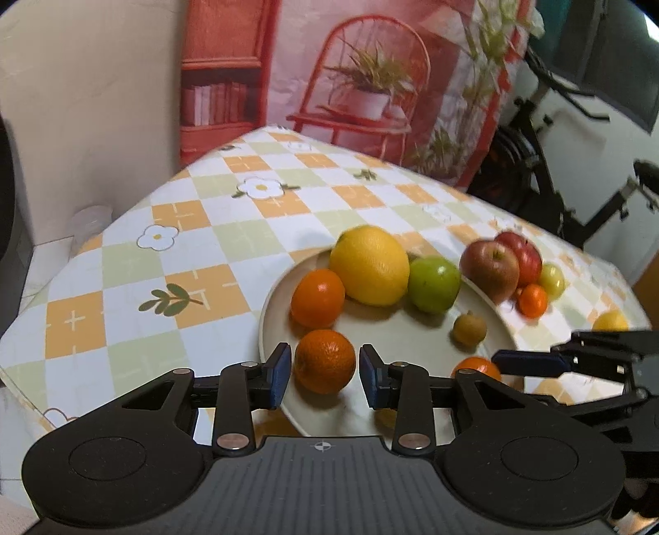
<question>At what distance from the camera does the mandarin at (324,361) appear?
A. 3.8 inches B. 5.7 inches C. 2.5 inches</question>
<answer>B</answer>
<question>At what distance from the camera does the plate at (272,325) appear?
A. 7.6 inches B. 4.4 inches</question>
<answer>A</answer>
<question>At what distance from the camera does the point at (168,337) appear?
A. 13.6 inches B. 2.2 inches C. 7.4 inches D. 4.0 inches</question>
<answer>C</answer>
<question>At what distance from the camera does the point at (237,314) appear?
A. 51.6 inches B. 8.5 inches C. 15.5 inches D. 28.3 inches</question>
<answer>B</answer>
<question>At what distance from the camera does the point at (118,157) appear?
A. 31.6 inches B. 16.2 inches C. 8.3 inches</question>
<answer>A</answer>
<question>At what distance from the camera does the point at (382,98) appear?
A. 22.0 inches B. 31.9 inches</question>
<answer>B</answer>
